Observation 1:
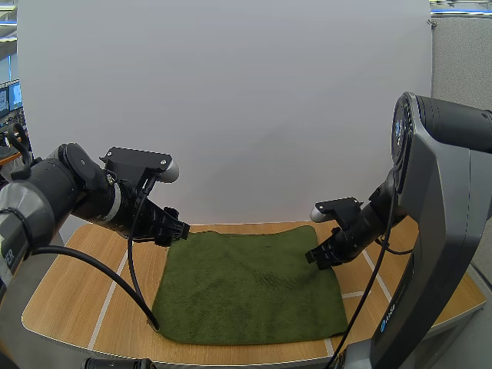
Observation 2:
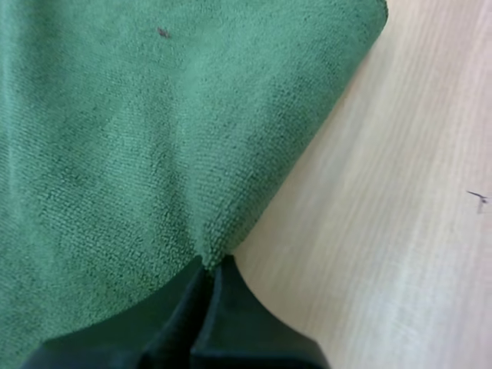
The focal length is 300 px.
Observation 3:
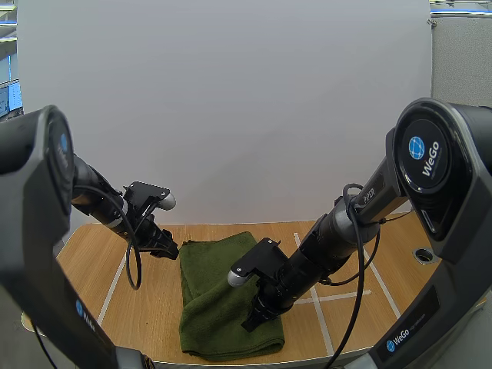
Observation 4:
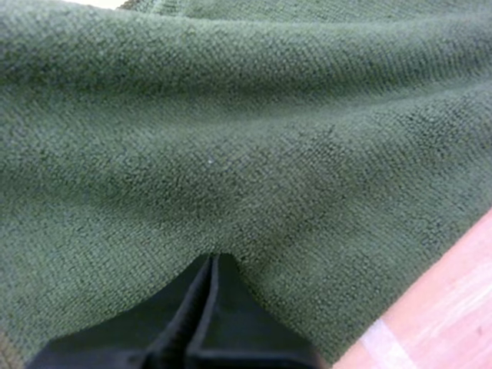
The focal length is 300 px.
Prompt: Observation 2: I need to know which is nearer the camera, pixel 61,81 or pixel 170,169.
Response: pixel 170,169

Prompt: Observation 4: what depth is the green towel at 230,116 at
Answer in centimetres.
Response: 12.6

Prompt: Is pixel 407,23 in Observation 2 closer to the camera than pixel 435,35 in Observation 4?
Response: No.

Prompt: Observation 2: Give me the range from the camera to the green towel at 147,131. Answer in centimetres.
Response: 16.4

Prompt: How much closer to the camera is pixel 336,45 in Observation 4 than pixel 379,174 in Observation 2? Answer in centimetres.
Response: 3.9

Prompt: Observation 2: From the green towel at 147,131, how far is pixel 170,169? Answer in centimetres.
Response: 3.1

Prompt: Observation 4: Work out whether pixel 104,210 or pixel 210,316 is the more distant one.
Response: pixel 104,210

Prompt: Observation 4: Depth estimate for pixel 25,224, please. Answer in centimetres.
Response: 12.6

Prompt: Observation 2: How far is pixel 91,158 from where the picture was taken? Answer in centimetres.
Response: 16.6

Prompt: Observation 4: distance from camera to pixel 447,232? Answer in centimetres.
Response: 11.3

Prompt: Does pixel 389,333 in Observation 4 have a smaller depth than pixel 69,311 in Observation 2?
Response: Yes.

